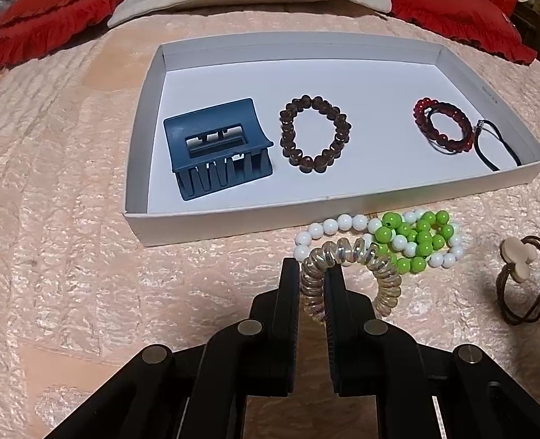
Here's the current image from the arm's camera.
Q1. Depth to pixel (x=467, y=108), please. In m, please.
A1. 0.268 m.

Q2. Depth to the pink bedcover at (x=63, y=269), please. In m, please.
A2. 0.163 m.

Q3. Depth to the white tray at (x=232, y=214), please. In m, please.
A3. 0.157 m.

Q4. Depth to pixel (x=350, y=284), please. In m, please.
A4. 0.166 m.

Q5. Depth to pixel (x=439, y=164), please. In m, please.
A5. 0.217 m.

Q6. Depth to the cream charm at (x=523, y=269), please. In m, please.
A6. 0.160 m.

